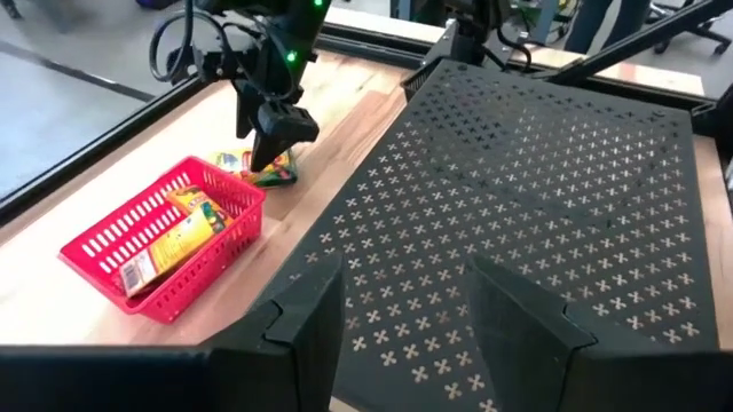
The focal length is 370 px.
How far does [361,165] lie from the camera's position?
0.893 feet

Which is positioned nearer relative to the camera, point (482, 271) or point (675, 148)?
point (482, 271)

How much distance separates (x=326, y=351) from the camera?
8.1 centimetres

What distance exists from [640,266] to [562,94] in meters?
0.182

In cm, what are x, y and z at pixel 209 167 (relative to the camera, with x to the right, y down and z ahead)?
(-17.0, -4.4, 39.3)

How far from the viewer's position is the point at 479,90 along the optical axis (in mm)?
333

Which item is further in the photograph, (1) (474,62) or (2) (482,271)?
(1) (474,62)

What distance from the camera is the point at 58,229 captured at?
407 millimetres

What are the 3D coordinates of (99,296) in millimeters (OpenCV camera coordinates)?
(-258, 84, 351)

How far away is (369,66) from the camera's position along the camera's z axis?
65.9 centimetres

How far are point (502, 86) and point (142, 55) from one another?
3.290m

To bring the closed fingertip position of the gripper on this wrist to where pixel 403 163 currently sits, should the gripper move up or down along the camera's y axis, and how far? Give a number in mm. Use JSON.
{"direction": "up", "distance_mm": 52}

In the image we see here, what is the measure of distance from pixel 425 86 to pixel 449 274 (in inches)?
7.92

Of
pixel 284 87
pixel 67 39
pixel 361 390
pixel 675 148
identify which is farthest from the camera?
pixel 67 39

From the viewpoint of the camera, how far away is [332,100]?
584 millimetres

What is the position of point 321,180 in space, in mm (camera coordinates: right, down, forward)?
(-59, -36, 461)

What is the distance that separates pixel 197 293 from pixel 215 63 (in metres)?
0.222

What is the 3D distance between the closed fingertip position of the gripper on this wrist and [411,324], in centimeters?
8.7

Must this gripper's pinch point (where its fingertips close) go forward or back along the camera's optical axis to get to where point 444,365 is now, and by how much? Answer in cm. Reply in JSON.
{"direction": "forward", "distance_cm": 6.3}

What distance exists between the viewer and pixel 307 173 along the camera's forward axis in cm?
46.9

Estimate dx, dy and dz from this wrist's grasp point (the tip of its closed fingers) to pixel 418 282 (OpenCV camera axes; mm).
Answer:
(17, 21, 94)

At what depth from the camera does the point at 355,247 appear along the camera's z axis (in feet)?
0.722

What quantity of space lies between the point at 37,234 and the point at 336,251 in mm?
390

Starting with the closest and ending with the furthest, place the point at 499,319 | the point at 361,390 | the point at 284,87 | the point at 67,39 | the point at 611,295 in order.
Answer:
the point at 499,319 < the point at 361,390 < the point at 611,295 < the point at 284,87 < the point at 67,39

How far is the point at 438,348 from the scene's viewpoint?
17.8cm

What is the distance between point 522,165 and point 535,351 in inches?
8.77

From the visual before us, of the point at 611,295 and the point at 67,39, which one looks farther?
the point at 67,39
